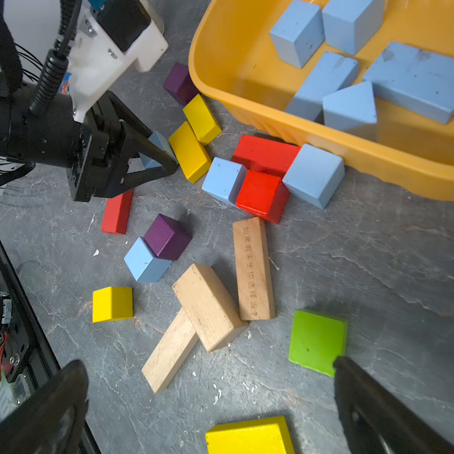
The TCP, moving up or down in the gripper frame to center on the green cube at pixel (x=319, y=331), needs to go 3.5cm down.
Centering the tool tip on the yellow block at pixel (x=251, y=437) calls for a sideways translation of 2.8cm to the right.
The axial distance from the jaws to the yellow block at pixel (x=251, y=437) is 3.4cm.
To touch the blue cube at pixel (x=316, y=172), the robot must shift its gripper 7.3cm to the right, 4.0cm up and 11.1cm forward.
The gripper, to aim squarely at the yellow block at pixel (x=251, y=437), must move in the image down.
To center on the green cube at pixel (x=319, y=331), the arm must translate right.
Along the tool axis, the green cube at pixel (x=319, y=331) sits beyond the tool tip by 4.9cm.
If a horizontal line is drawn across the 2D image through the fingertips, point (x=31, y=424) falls below it.
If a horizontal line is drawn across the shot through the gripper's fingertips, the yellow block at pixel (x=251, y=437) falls below it.
